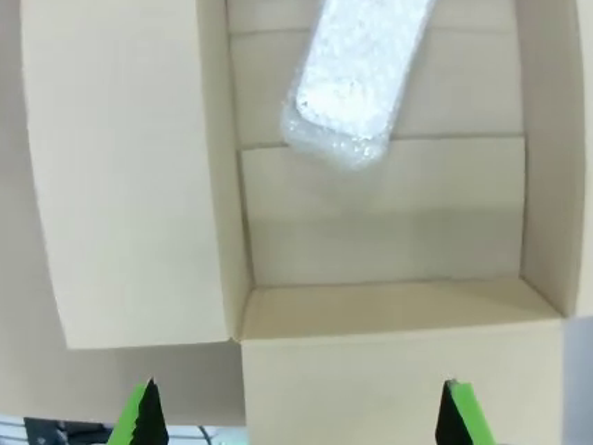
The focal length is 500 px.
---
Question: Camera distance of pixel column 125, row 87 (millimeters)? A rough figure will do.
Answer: 299 millimeters

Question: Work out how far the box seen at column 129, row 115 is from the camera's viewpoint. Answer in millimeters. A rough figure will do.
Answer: 303 millimeters

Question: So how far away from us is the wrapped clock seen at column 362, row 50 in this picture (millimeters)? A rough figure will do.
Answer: 346 millimeters

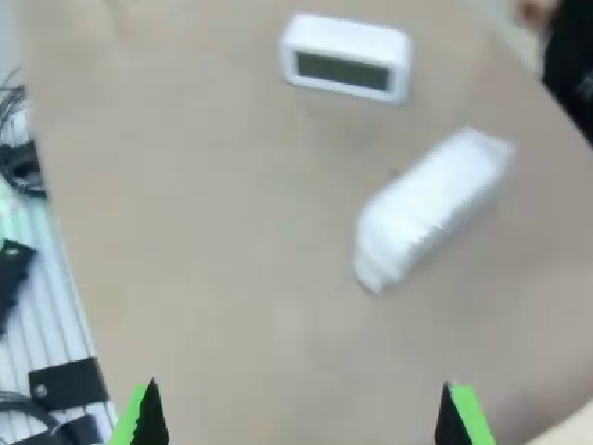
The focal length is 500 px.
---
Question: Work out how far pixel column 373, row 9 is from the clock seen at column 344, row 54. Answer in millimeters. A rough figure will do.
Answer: 166 millimeters

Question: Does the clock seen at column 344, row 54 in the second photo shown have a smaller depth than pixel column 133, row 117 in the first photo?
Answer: no

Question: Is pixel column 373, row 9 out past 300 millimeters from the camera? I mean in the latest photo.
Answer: yes

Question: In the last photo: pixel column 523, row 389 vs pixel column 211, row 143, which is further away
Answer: pixel column 211, row 143

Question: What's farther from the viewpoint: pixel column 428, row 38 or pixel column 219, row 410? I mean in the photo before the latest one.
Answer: pixel column 219, row 410

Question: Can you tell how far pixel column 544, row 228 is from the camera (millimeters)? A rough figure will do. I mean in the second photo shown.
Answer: 488 millimeters

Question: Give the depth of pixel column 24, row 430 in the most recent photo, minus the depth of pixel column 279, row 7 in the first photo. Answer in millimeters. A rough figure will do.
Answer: 172 millimeters

